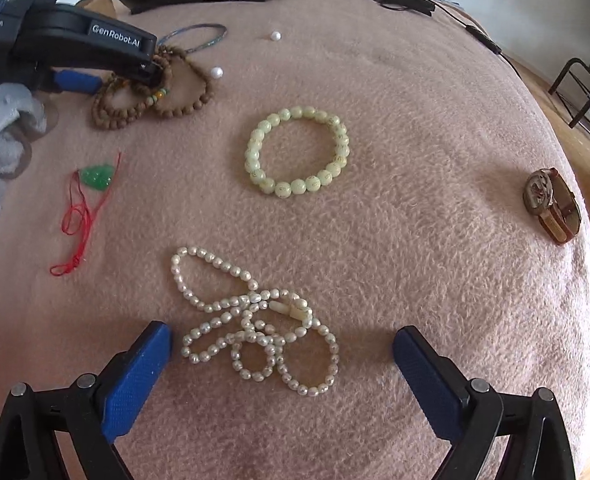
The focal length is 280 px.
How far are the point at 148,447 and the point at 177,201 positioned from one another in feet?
0.395

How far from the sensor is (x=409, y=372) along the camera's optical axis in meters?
0.091

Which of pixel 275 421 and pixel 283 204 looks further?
pixel 283 204

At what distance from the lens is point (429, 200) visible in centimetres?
13.6

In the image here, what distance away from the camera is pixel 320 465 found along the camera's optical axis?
8.6 centimetres

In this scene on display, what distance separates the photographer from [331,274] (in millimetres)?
119

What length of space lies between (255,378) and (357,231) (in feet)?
0.258

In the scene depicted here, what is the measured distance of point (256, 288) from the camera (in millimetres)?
115

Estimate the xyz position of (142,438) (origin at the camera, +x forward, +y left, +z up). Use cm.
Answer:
(8.4, 6.6, -8.8)

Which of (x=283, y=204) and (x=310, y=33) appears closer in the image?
(x=283, y=204)

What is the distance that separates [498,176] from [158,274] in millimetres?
215

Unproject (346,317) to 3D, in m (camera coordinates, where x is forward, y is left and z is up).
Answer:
(0.112, -0.022, -0.032)

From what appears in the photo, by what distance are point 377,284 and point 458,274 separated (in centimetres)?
4.6

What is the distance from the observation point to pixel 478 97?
0.187 metres

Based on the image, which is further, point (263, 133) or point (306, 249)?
point (263, 133)

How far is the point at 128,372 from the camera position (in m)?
0.068

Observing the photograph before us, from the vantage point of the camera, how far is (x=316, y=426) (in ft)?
0.306
